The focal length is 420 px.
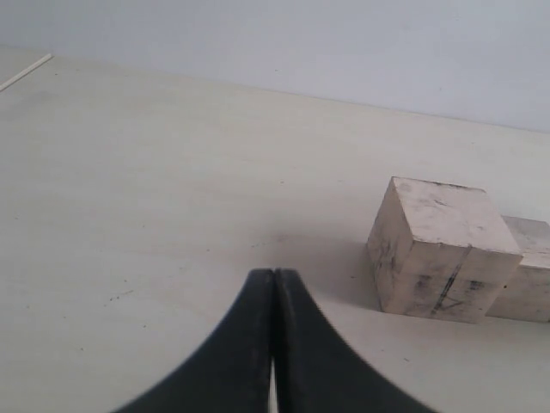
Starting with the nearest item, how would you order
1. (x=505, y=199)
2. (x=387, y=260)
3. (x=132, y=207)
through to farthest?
(x=387, y=260)
(x=132, y=207)
(x=505, y=199)

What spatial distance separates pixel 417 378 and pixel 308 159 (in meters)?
0.281

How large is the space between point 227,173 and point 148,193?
89 mm

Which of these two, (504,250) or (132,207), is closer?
(504,250)

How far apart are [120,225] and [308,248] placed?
0.558ft

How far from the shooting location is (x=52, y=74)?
62.2 centimetres

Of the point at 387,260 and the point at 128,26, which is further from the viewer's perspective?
the point at 128,26

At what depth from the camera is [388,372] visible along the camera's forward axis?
0.950ft

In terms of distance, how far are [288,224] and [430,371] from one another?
0.172 m

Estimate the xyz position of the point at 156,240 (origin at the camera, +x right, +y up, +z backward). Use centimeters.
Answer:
(-10.2, -4.6, -37.0)

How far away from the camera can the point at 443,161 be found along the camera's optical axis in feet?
1.798

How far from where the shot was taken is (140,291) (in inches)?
12.77

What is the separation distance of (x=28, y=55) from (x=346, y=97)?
0.501m

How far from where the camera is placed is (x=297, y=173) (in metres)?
0.483

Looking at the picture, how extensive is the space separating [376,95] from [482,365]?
448mm

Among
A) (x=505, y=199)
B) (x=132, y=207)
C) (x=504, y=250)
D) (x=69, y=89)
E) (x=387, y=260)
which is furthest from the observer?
(x=69, y=89)

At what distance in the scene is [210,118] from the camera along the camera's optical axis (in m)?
0.569

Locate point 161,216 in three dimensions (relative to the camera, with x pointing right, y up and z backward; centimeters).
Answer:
(-10.5, -2.7, -39.7)

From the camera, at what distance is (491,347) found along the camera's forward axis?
31.7cm

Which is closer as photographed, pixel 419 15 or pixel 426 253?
pixel 426 253

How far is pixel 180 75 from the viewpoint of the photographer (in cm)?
67.2

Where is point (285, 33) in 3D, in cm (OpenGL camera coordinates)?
(1.8, 22.6, -62.2)

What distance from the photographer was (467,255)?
11.48 inches
